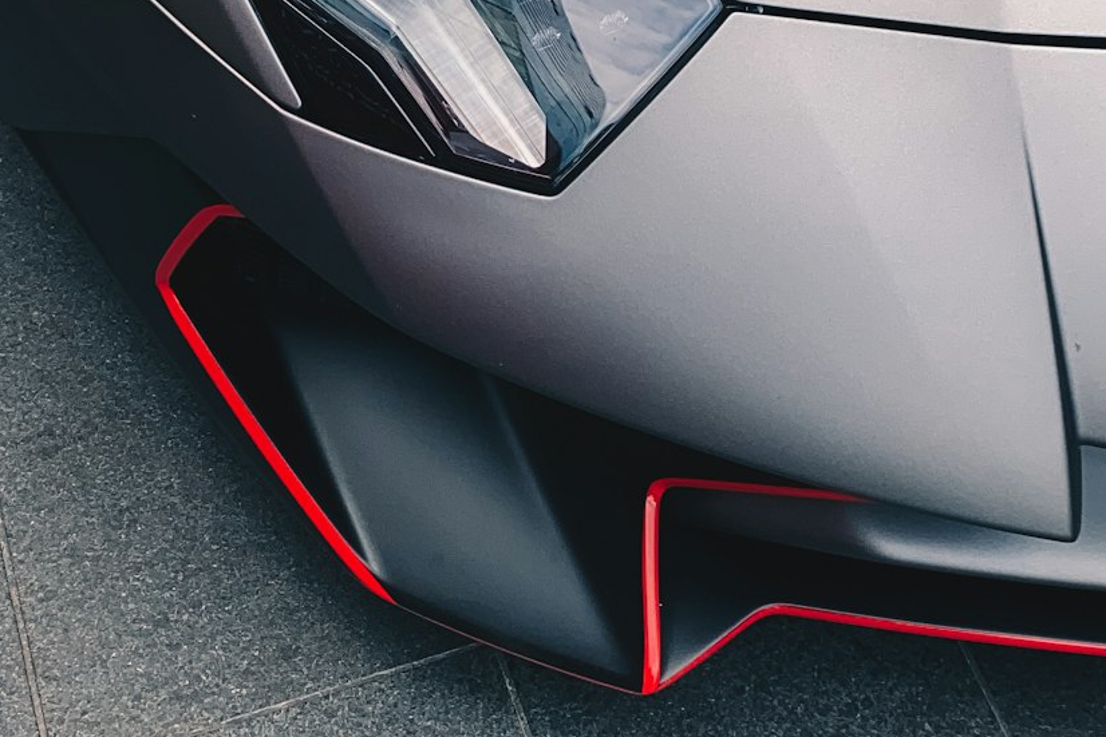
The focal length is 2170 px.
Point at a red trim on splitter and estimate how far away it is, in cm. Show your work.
Position in the image: (236, 397)
Edges: (174, 238), (390, 602)
Apparent size = √((390 - 174)² + (602 - 238)²) = 423 px
True size ≈ 33.0 cm
Depth = focal length × true size / apparent size = 2170 × 33.0 / 423 = 169.3 cm
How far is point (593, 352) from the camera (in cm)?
152.2
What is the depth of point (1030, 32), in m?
1.540
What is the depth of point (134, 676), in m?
1.898
